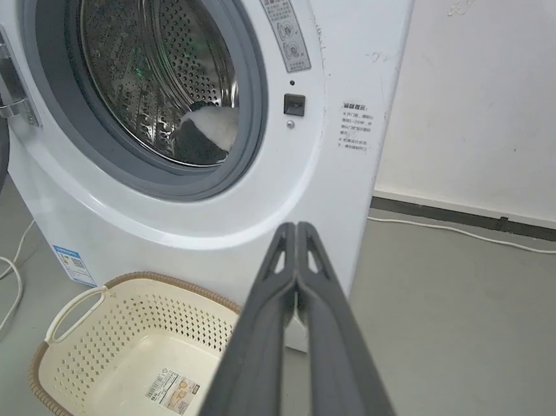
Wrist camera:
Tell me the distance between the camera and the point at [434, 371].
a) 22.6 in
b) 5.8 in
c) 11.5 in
a

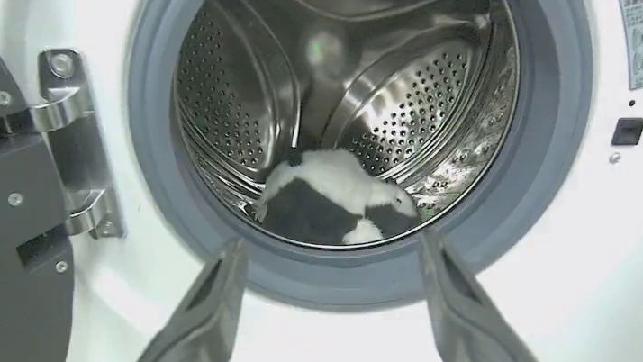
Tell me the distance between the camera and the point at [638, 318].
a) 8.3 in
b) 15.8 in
b

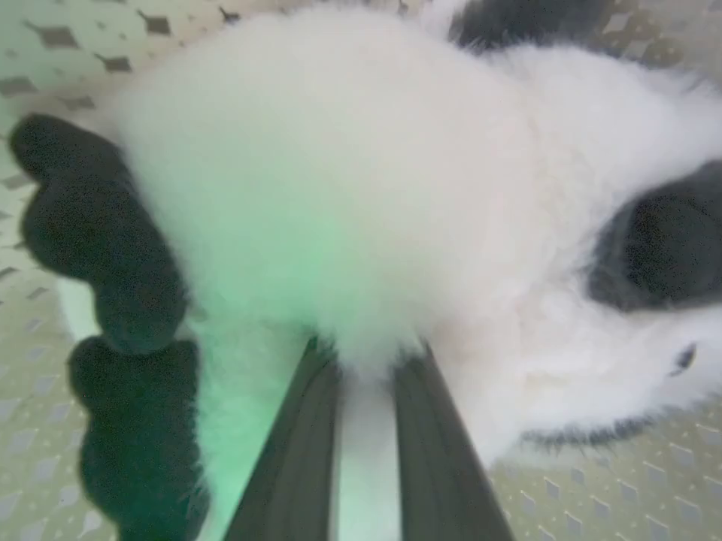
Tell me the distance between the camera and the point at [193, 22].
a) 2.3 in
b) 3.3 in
b

